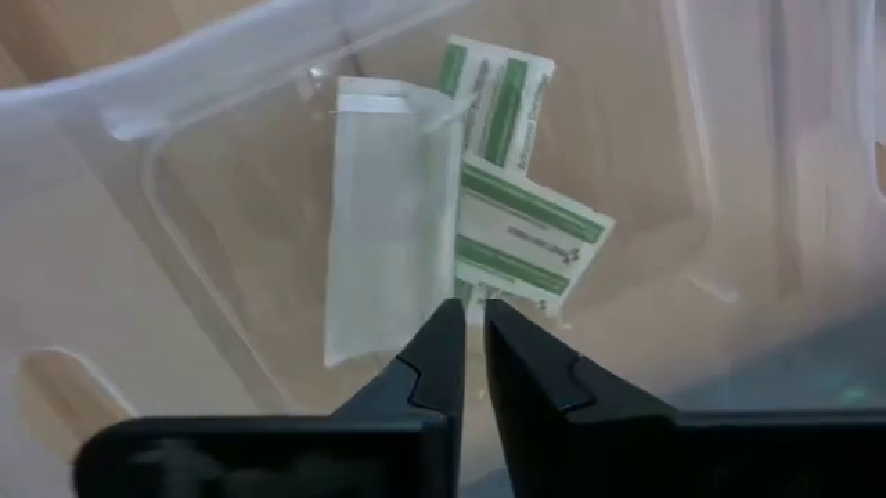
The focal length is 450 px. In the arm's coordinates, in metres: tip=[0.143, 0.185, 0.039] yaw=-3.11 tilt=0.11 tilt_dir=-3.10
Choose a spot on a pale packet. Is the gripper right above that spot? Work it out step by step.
Pale packet: at (391, 215)
Spot straight below the gripper: (459, 259)
Offset right in the picture ~ -0.021 m
Offset up in the picture ~ 0.018 m
Picture right, in the arm's axes = (cos(yaw), sin(yaw)) = (cos(-3.11), sin(-3.11)) = (-1.000, -0.032)
Picture up, in the arm's axes = (-sin(yaw), cos(yaw)) = (0.032, -1.000)
Move = offset right * picture right + offset up * picture up = -0.021 * (-1.000, -0.032) + 0.018 * (0.032, -1.000) = (0.022, -0.017) m
Goal = tip + move = (0.143, 0.185) + (0.022, -0.017) = (0.165, 0.168) m
Distance to move = sqrt(0.022**2 + (-0.017)**2) = 0.028 m
Lined up (within 0.02 m)? 0.028 >= 0.02, so no
